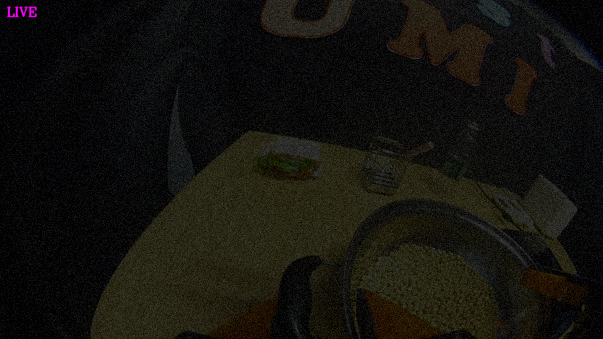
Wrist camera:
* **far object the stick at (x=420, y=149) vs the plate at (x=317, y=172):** the plate
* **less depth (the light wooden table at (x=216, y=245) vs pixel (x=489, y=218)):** the light wooden table at (x=216, y=245)
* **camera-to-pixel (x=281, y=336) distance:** 7.4 cm
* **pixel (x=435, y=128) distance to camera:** 64.6 cm
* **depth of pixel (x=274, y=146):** 43.8 cm
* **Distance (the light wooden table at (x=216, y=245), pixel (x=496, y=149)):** 102.8 cm
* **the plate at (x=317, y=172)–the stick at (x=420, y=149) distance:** 21.2 cm
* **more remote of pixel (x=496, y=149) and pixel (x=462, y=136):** pixel (x=496, y=149)
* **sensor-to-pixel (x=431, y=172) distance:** 61.0 cm
